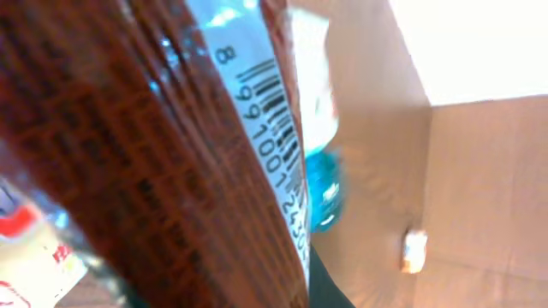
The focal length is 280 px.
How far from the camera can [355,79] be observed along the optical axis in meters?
0.363

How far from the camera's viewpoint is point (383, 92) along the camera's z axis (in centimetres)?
44.3

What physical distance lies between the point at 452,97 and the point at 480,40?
209mm

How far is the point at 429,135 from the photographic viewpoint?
0.714 m

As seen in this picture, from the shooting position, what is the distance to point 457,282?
0.616 m

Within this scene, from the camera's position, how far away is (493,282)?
582 millimetres

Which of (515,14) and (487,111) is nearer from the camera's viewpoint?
(515,14)

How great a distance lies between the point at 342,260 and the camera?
341 millimetres

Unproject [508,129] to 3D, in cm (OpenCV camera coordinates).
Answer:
(56.2, -5.5, 65.2)

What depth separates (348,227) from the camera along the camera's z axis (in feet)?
1.163

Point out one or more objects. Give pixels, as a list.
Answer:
- brown snack packet [146,162]

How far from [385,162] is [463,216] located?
35.6 cm

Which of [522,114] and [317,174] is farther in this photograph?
[522,114]

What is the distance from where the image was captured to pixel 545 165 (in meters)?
0.595

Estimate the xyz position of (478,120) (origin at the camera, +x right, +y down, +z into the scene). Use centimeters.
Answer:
(52.1, -8.3, 69.3)

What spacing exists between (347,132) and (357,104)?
4.7 cm

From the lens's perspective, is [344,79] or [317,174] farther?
[344,79]

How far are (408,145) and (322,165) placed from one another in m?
0.397
